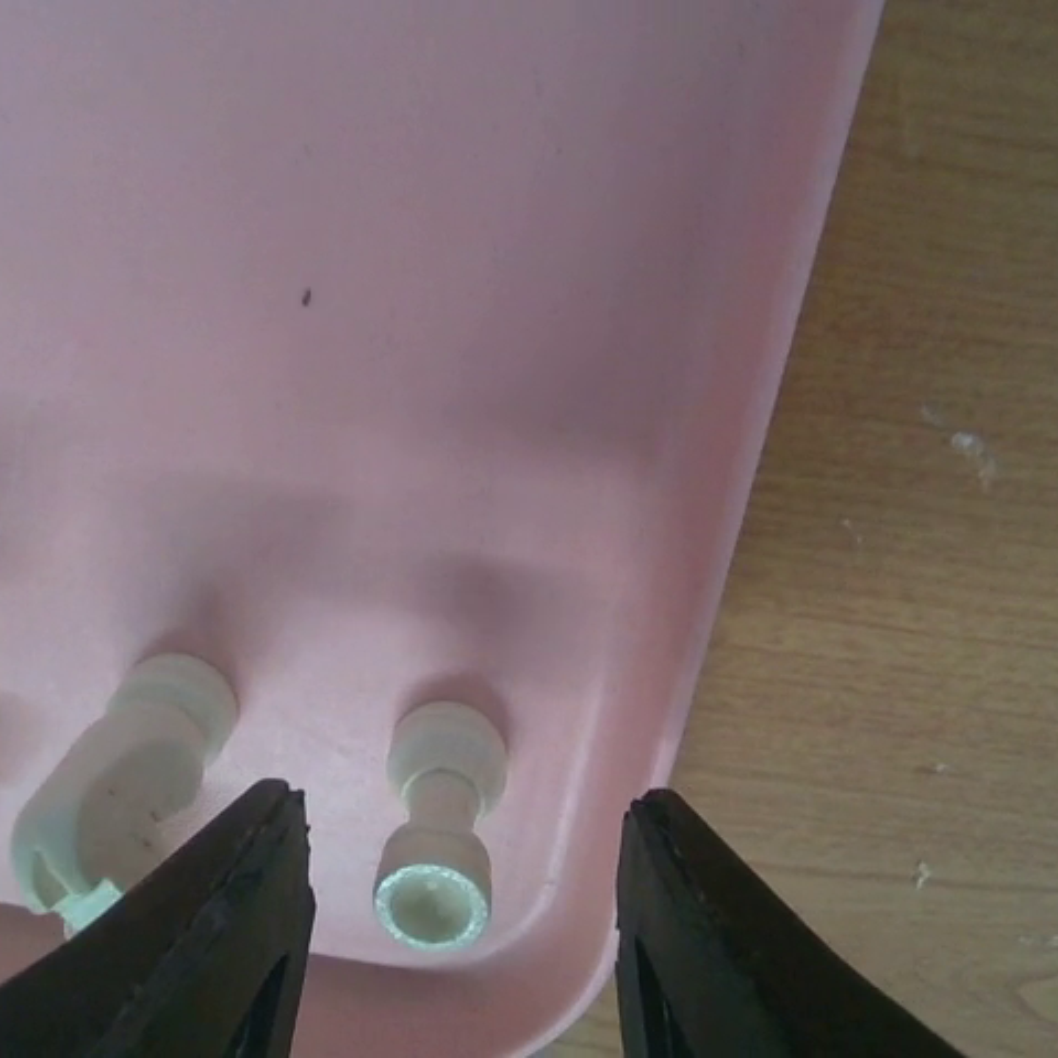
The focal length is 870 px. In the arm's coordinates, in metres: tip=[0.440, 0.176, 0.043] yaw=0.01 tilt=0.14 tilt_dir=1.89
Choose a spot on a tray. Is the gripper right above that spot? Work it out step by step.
Tray: pixel (320, 347)
Going straight down, the gripper lands at: (471, 827)
Gap right in the picture ~ -0.020 m
Gap up in the picture ~ 0.050 m
Picture right, in the arm's axes = (cos(yaw), sin(yaw)) = (cos(0.01), sin(0.01)) = (1.000, 0.010)
Picture up, in the arm's axes = (-sin(yaw), cos(yaw)) = (-0.010, 1.000)
Move = gap right * picture right + gap up * picture up = -0.020 * (1.000, 0.010) + 0.050 * (-0.010, 1.000) = (-0.021, 0.050) m
Target = tip + move = (0.440, 0.176) + (-0.021, 0.050) = (0.419, 0.226) m
Length of the move = sqrt((-0.021)**2 + 0.050**2) = 0.054 m
Lined up (within 0.02 m)? 0.054 >= 0.02, so no
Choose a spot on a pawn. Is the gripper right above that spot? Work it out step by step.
Pawn: pixel (448, 761)
Going straight down, the gripper lands at: (471, 827)
Gap right in the picture ~ -0.004 m
Gap up in the picture ~ -0.003 m
Picture right, in the arm's axes = (cos(yaw), sin(yaw)) = (cos(0.01), sin(0.01)) = (1.000, 0.010)
Picture up, in the arm's axes = (-sin(yaw), cos(yaw)) = (-0.010, 1.000)
Move = gap right * picture right + gap up * picture up = -0.004 * (1.000, 0.010) + (-0.003) * (-0.010, 1.000) = (-0.004, -0.003) m
Target = tip + move = (0.440, 0.176) + (-0.004, -0.003) = (0.436, 0.173) m
Length of the move = sqrt((-0.004)**2 + (-0.003)**2) = 0.005 m
Lined up (within 0.02 m)? 0.005 < 0.02, so yes
